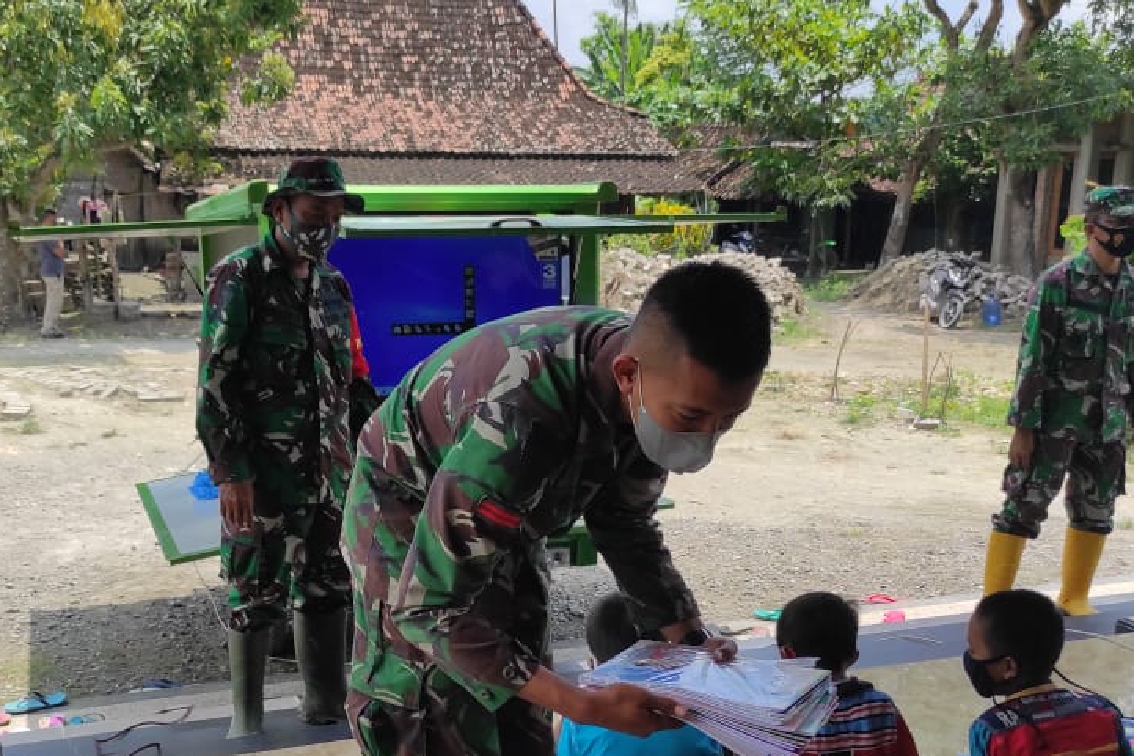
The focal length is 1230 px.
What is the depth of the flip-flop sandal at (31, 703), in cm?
510.9
